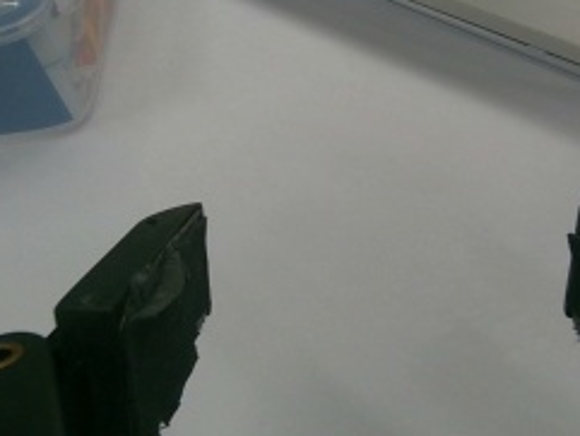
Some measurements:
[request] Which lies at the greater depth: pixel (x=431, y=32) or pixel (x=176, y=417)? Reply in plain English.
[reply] Pixel (x=431, y=32) is farther.
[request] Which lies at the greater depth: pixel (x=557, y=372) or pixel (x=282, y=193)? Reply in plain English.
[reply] Pixel (x=282, y=193) is farther.
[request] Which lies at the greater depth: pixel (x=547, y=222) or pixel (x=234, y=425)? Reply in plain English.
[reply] Pixel (x=547, y=222) is farther.
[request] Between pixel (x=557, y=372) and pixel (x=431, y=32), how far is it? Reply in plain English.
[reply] I'd say 7.3 inches.
